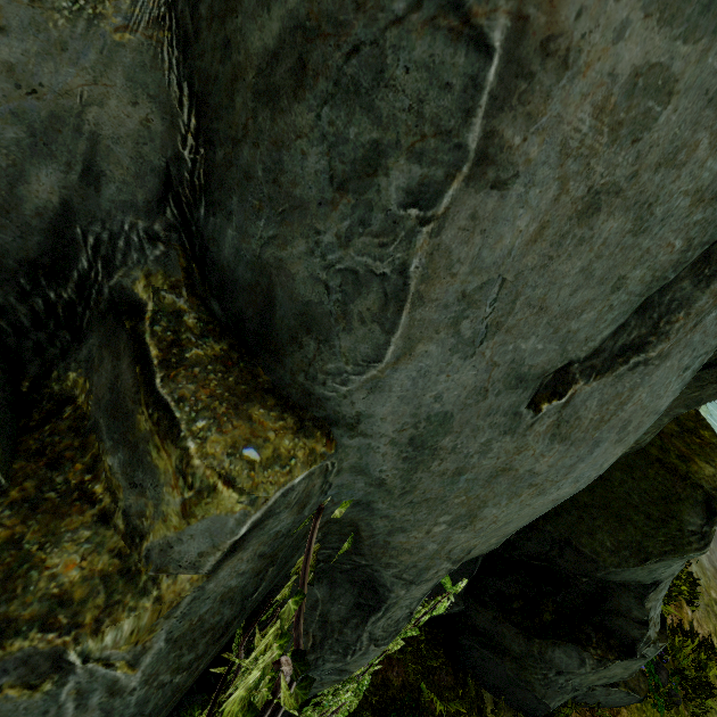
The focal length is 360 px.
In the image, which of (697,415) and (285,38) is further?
(697,415)

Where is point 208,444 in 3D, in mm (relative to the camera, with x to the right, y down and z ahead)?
(-506, 292, 1228)

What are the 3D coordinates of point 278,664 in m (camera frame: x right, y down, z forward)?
(-0.22, 0.82, 0.98)

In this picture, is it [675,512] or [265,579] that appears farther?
[675,512]

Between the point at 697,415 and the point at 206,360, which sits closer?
the point at 206,360

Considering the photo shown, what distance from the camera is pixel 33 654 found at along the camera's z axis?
97cm

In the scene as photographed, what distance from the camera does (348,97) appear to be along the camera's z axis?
1015 millimetres

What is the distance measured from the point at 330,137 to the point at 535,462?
76.2 inches

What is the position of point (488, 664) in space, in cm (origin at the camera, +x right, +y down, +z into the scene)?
(183, 430, 511)

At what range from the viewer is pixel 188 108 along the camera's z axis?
4.33 ft

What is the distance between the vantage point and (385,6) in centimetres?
89

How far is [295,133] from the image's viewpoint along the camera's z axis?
3.71 ft

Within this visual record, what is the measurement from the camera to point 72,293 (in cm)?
133

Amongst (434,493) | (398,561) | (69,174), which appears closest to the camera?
(69,174)

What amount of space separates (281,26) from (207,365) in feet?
3.58

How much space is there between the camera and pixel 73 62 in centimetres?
117

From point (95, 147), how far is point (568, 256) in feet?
5.47

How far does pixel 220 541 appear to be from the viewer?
1.18m

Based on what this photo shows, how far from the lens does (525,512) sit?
2574 millimetres

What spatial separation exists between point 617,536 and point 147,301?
15.2ft

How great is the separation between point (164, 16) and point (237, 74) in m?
0.42

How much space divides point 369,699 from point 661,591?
4013 mm

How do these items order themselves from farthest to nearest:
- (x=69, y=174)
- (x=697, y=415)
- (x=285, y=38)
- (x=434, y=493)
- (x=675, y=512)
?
(x=697, y=415) → (x=675, y=512) → (x=434, y=493) → (x=69, y=174) → (x=285, y=38)
